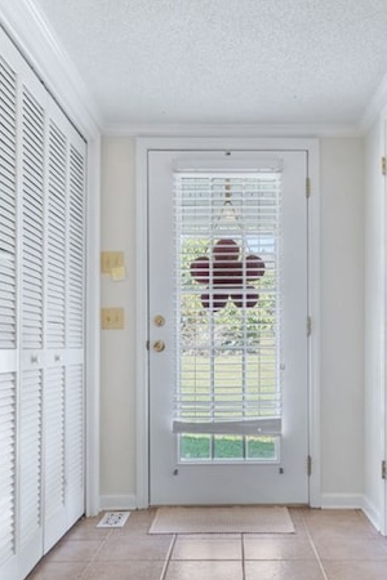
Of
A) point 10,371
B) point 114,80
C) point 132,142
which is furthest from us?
point 132,142

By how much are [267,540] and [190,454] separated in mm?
795

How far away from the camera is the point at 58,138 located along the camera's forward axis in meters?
3.26

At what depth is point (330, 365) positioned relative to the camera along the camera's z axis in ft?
12.6

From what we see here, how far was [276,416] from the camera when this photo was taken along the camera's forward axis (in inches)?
150

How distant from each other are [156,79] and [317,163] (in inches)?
44.1

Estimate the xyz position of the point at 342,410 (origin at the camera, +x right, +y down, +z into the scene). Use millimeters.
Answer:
(853, 690, 3837)

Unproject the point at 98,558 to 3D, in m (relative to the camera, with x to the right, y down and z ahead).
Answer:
(-0.41, 1.17, 2.97)

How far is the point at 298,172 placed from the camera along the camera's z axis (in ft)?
12.9

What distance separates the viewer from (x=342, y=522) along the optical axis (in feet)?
11.4

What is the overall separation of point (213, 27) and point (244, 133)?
1220 millimetres

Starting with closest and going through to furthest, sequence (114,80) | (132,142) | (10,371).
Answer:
(10,371) < (114,80) < (132,142)

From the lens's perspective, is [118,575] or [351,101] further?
[351,101]

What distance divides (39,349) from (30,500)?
0.61 metres

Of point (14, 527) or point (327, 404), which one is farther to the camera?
point (327, 404)

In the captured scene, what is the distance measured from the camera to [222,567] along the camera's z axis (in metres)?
2.80

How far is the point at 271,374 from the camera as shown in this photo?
383 centimetres

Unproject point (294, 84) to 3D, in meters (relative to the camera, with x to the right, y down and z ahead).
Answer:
(0.49, -0.99, 3.30)

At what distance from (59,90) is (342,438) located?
237cm

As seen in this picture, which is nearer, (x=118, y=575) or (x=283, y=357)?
(x=118, y=575)

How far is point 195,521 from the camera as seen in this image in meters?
3.53

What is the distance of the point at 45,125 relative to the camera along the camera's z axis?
9.85ft

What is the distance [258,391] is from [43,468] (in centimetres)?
135
